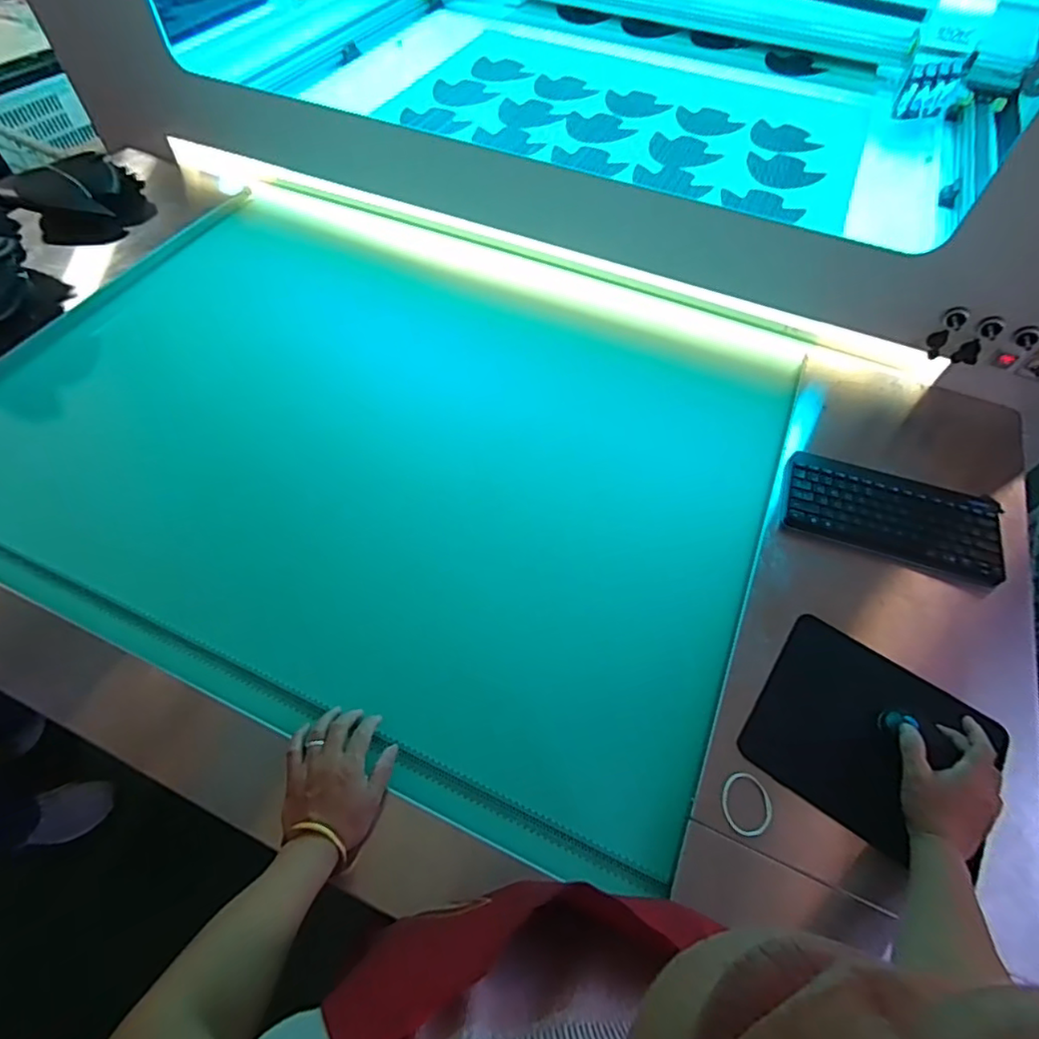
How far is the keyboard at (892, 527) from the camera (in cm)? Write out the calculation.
Opposite edges: (781, 492), (1002, 546)
Actual size ≈ 32.3 cm
Apparent size = √((1002 - 781)² + (546 - 492)²) = 228 px
Focal length ≈ 560 px
Distance = focal length × actual size / apparent size = 560 × 32.3 / 228 = 79.3 cm
